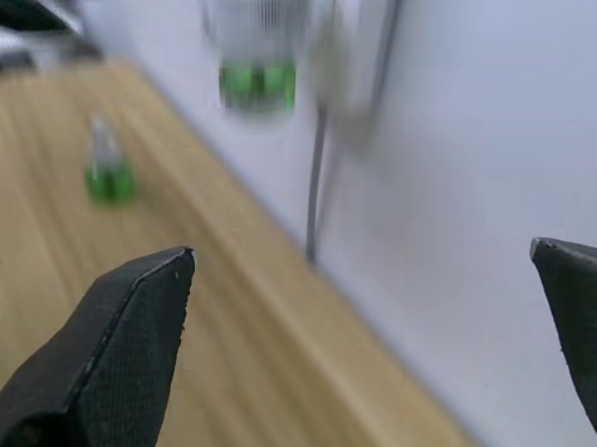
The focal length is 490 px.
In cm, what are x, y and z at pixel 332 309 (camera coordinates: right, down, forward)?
(2.8, 7.1, 40.8)

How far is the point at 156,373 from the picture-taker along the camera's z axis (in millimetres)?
82

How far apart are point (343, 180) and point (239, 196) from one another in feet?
0.506

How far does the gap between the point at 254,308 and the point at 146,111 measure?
0.364 meters

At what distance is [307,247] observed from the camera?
1.485ft

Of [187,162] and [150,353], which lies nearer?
[150,353]

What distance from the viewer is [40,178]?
1.720ft

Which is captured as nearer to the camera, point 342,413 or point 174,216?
point 342,413

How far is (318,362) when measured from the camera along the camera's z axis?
0.378 m

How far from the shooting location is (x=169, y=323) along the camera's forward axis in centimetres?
9.1

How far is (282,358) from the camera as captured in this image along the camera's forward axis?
1.244ft

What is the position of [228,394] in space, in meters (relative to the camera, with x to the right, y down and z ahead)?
(-0.050, 0.122, 0.356)

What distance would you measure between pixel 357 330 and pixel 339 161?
0.444ft

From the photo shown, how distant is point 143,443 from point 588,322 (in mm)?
75

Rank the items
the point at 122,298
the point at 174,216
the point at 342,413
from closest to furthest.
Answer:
the point at 122,298 < the point at 342,413 < the point at 174,216

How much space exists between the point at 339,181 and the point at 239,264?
118mm

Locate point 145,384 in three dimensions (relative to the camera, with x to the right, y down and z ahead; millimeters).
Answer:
(-23, 25, 78)

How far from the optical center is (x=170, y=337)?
91 millimetres

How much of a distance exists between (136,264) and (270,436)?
0.282m

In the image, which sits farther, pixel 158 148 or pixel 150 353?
pixel 158 148

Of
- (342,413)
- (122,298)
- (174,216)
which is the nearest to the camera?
(122,298)

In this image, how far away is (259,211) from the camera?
0.489 metres

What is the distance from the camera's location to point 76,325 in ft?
0.237
